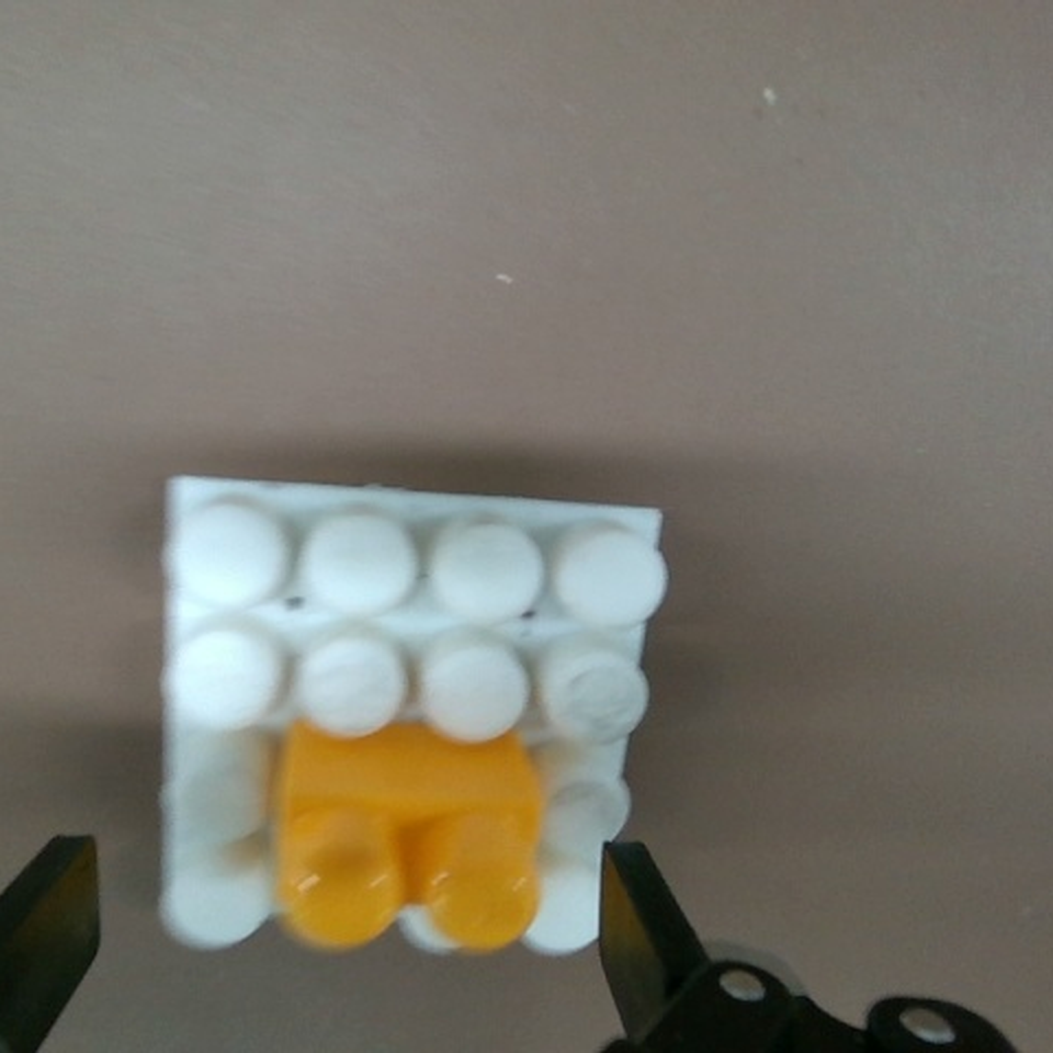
I want to know how far the yellow block is from the camera.
A. 0.362 m
B. 0.199 m
=> B.
Tell me the width of the yellow block in the real world.
A. 0.029 m
B. 0.062 m
=> B.
